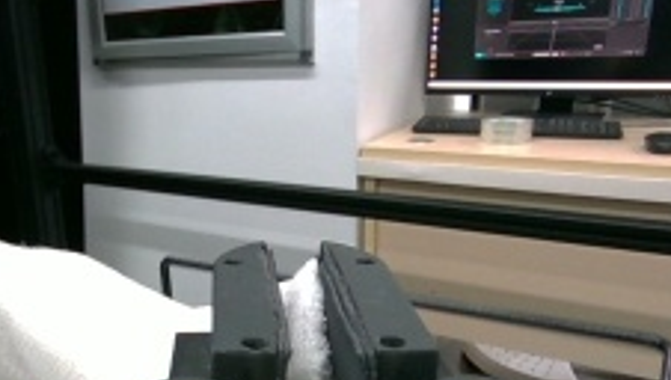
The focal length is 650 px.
[INFO] measured depth of the spot at pixel column 322, row 87: 4.7 feet.
[INFO] the spot at pixel column 185, row 203 or the spot at pixel column 10, row 319 in front: The spot at pixel column 10, row 319.
[INFO] the spot at pixel column 75, row 16 distance to camera: 4.7 feet.
[INFO] distance from camera to the spot at pixel column 84, row 22: 5.4 feet.
[INFO] depth to the spot at pixel column 292, row 63: 4.7 feet.
[INFO] the spot at pixel column 535, row 286 distance to camera: 4.5 feet.
